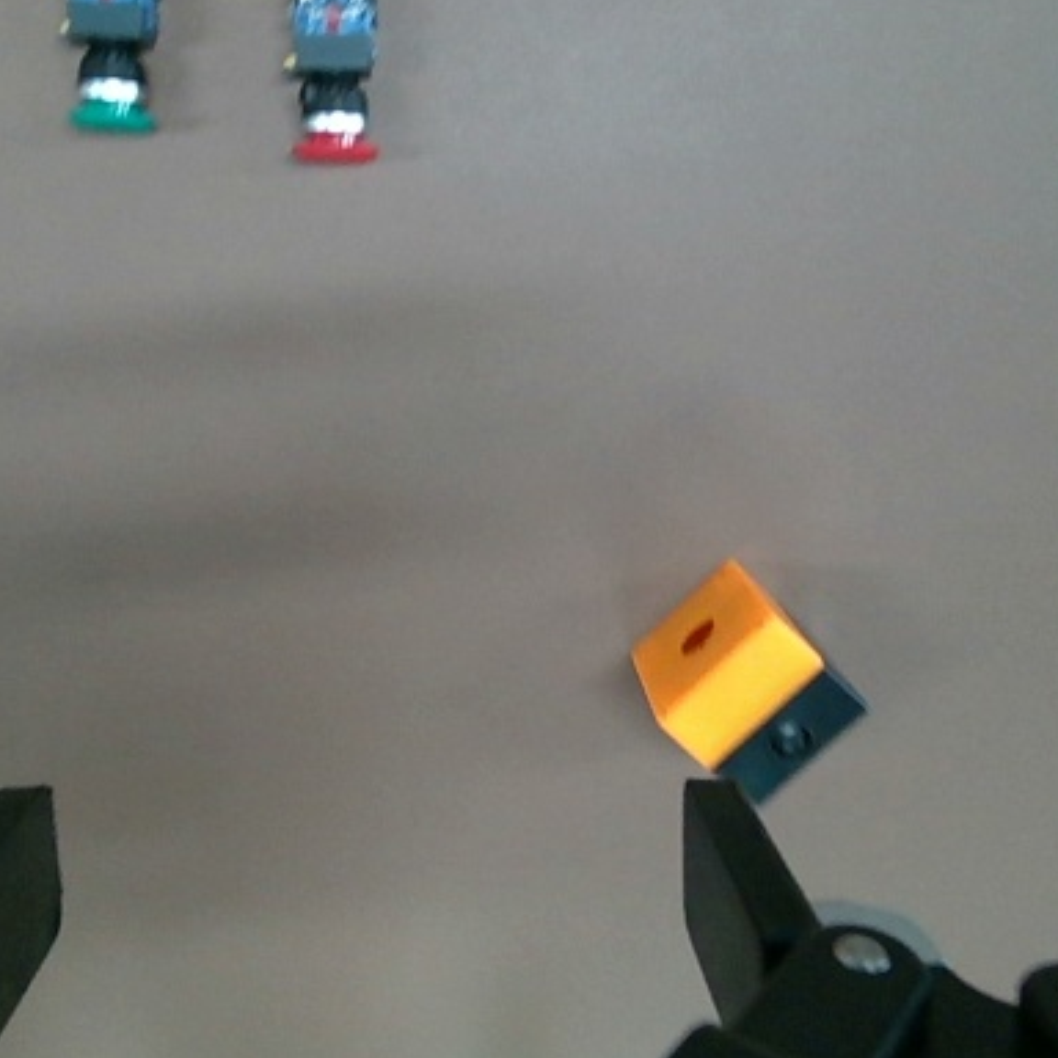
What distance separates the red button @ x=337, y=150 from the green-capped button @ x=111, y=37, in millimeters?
109 millimeters
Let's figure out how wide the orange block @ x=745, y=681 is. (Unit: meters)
0.095 meters
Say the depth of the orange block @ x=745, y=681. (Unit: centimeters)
47.4 centimeters
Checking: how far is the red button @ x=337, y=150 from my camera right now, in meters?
0.473 meters
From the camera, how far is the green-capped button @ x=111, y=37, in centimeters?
46.1 centimeters
